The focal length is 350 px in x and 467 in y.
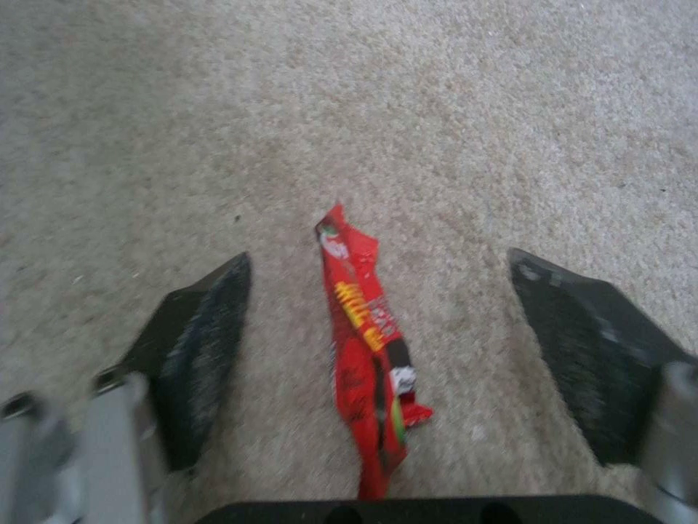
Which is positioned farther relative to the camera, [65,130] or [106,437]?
[65,130]

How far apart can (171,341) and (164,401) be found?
11 mm

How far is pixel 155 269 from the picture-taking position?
4.84 inches

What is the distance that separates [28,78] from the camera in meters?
0.147

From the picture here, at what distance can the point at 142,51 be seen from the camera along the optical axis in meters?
0.161

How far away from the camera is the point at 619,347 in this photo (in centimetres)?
8.1

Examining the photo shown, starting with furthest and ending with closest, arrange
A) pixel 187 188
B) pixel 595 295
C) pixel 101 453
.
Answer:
pixel 187 188
pixel 595 295
pixel 101 453

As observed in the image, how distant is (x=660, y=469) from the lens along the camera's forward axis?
7.2 centimetres

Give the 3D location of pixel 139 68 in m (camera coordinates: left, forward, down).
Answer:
(0.094, 0.157, -0.064)

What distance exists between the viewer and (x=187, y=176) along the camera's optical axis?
14.0cm

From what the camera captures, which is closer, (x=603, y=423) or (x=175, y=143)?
(x=603, y=423)

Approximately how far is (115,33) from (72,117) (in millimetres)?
41

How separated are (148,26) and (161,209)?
3.22 inches

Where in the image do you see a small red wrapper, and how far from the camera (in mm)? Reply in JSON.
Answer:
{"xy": [363, 342], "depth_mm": 110}

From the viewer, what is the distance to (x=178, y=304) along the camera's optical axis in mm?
96

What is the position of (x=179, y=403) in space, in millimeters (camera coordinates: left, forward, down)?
(40, 83, 25)

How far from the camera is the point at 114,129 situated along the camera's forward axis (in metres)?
0.143
